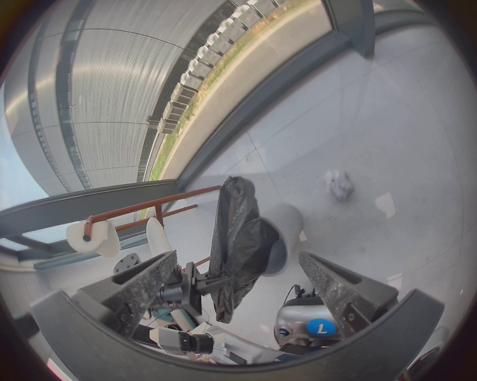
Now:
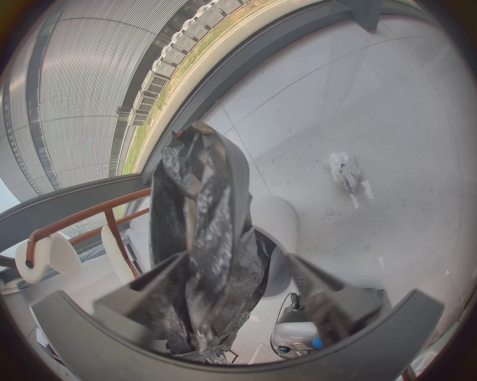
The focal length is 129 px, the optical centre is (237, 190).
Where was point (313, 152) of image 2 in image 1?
[314, 170]
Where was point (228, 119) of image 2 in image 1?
[251, 142]
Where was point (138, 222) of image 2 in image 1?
[169, 221]
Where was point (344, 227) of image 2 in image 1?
[340, 230]
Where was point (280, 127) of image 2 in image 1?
[290, 150]
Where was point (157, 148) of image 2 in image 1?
[193, 161]
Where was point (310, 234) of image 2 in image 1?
[312, 234]
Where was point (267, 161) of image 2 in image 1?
[280, 176]
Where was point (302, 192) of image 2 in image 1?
[306, 200]
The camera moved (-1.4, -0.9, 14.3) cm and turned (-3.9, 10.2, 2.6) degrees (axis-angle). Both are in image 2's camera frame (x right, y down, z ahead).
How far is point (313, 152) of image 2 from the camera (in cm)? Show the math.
Match in image 1: (314, 170)
Lens distortion: too large to triangulate
Estimated depth: about 32.6 cm
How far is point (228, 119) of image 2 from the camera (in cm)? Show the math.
Match in image 1: (251, 142)
Lens distortion: too large to triangulate
Estimated depth: about 43.2 cm
